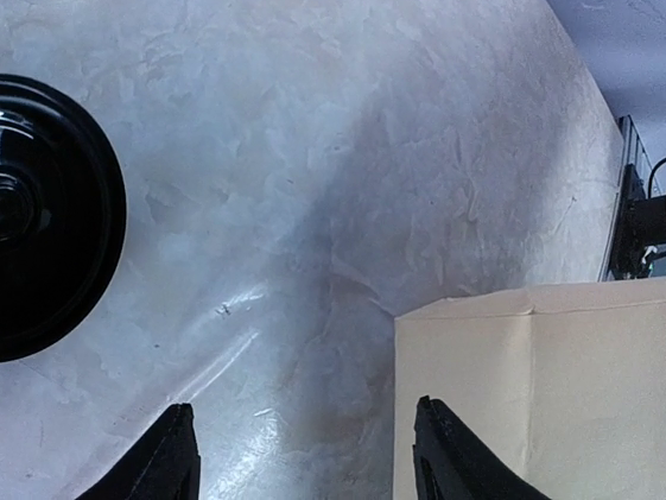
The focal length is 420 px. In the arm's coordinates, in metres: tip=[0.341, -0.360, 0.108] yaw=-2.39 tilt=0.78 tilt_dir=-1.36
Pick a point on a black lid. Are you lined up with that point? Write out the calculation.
Black lid: pixel (23, 190)
Going straight down, the gripper lands at: (205, 364)
Gap right in the picture: about -0.076 m
Gap up in the picture: about 0.065 m
Picture right, in the arm's axes = (cos(yaw), sin(yaw)) = (cos(-2.39), sin(-2.39)) = (-0.731, -0.683)
Picture up, in the arm's axes = (-sin(yaw), cos(yaw)) = (0.683, -0.731)
Move = gap right * picture right + gap up * picture up = -0.076 * (-0.731, -0.683) + 0.065 * (0.683, -0.731) = (0.100, 0.004) m
New position = tip + move = (0.341, -0.360) + (0.100, 0.004) = (0.441, -0.356) m
Length of the move = sqrt(0.100^2 + 0.004^2) = 0.100 m
Lined up (within 0.02 m)? 0.100 >= 0.02, so no
